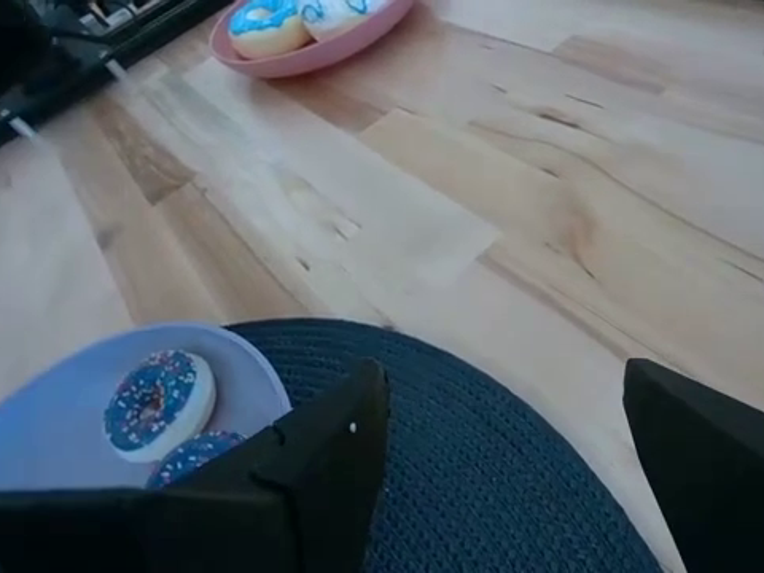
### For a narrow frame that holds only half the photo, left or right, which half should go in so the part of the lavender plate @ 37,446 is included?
left

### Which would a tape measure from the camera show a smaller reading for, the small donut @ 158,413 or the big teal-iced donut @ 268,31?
the small donut

